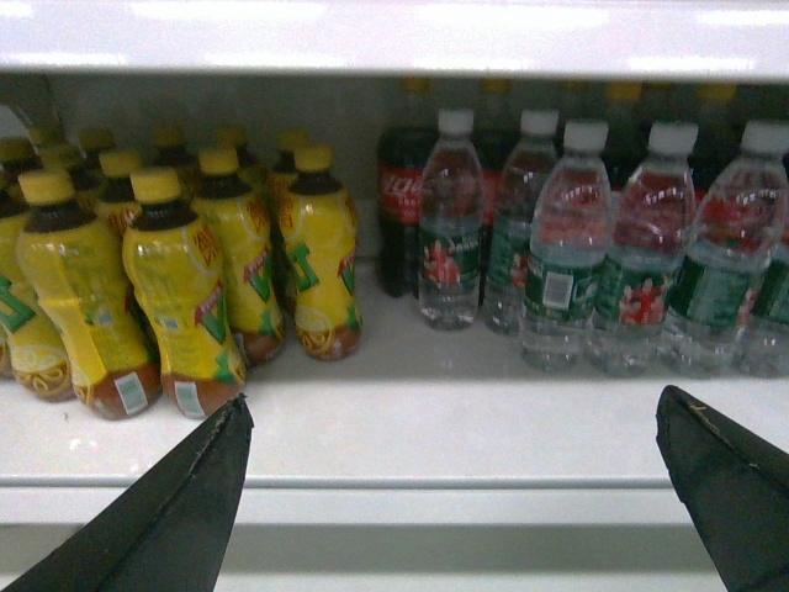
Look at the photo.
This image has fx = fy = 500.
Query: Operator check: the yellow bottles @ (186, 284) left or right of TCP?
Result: Left
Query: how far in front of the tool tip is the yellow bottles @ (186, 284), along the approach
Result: 0.234m
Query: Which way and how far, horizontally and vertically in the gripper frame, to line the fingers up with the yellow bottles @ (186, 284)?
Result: Left 0.161m, then down 0.094m
